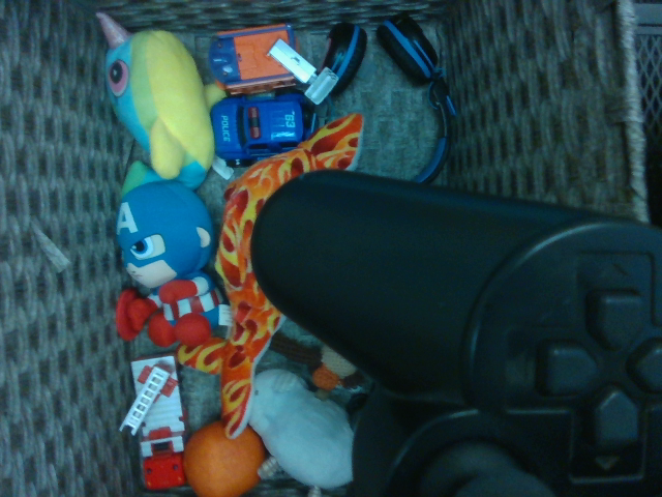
How far does the camera sit from point <302, 35>? (Unit: millimetres) Format: JSON
Answer: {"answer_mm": 418}
distance camera point <321, 39>
(Unit: millimetres) Format: JSON
Answer: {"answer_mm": 420}
dist point <348, 104> to point <234, 63>? (Unit: millimetres) Format: JSON
Answer: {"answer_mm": 78}
